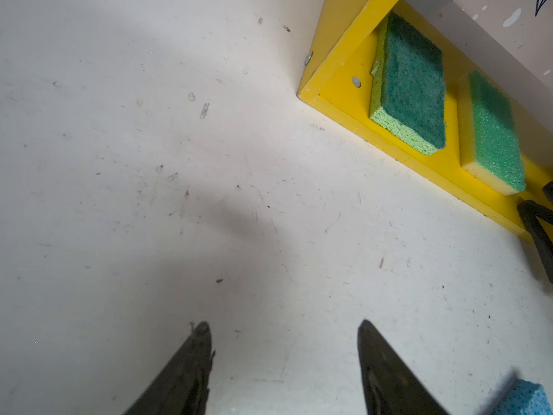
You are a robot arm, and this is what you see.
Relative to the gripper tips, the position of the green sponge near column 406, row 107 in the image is higher.
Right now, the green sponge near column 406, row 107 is 181 mm from the gripper tips.
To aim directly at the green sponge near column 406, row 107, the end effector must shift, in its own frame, up.
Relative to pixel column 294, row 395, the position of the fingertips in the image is higher.
